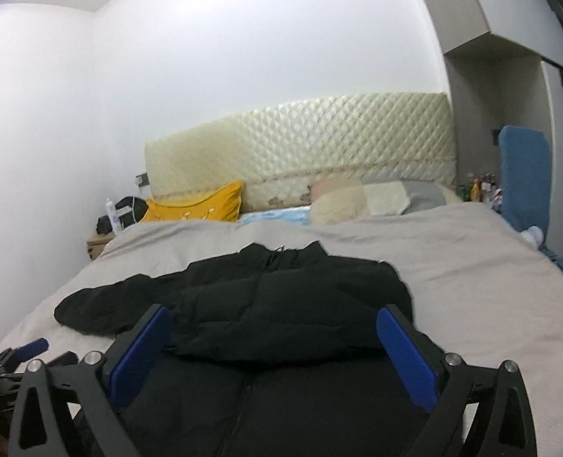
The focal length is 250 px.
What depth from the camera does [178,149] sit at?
126.5cm

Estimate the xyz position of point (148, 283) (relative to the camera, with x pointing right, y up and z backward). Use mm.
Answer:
(-317, -130, -513)

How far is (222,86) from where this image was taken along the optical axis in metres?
1.15

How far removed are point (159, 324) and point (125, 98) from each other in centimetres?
181.0

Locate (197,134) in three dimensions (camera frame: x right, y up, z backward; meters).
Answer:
(-0.458, 0.518, -1.219)

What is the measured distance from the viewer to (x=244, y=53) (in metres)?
1.06

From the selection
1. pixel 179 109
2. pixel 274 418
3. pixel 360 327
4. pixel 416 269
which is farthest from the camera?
pixel 179 109

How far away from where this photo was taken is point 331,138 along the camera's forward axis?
1.10m

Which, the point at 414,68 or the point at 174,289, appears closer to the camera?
the point at 174,289

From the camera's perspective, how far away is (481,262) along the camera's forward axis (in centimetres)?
45.5

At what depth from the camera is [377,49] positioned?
0.94 metres

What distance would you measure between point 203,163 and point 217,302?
1061 mm

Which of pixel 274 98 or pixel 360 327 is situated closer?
pixel 360 327

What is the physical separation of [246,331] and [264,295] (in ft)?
0.22

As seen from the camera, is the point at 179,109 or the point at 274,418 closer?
the point at 274,418

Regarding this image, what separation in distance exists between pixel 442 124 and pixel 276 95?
2.813 feet

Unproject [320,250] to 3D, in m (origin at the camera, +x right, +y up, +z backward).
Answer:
(0.098, -0.054, -0.612)

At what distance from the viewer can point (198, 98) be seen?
47.32 inches

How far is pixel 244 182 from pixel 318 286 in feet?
3.24

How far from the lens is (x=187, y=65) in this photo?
3.702ft

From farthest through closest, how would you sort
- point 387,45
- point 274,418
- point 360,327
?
point 387,45 → point 360,327 → point 274,418

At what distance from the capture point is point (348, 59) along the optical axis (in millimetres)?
992

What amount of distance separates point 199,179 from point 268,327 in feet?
3.76
